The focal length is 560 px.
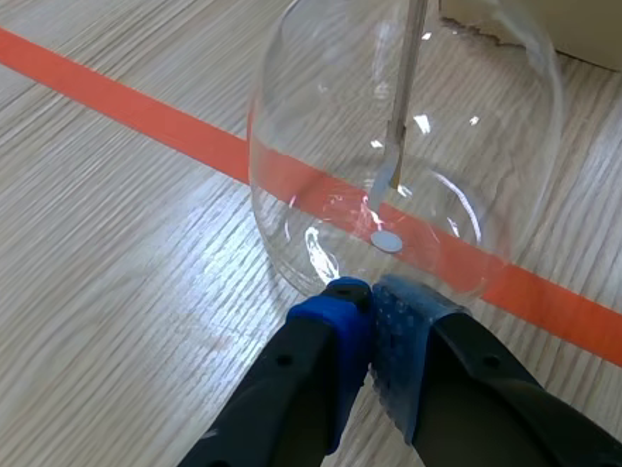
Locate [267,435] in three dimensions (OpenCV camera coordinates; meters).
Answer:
(-0.006, 0.027, 0.072)

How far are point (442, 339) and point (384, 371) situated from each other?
0.027 metres

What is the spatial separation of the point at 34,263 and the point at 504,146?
19.5cm

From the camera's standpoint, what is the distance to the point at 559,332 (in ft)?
0.613

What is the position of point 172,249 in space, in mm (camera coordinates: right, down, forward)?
(-52, 6, 211)

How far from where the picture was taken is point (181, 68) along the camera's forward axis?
0.273m

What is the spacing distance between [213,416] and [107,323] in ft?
0.173

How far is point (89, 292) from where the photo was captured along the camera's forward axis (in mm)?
201

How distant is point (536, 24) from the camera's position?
0.898 feet

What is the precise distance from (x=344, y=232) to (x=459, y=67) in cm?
11.4

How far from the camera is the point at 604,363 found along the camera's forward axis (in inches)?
7.06

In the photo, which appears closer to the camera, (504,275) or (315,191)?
(504,275)

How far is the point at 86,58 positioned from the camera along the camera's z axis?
27.9 cm

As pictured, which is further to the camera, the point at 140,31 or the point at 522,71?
the point at 140,31

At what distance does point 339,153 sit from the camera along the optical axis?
23.6 cm

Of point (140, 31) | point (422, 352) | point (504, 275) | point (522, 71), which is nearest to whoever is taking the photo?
point (422, 352)

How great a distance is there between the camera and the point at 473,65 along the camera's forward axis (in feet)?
0.889
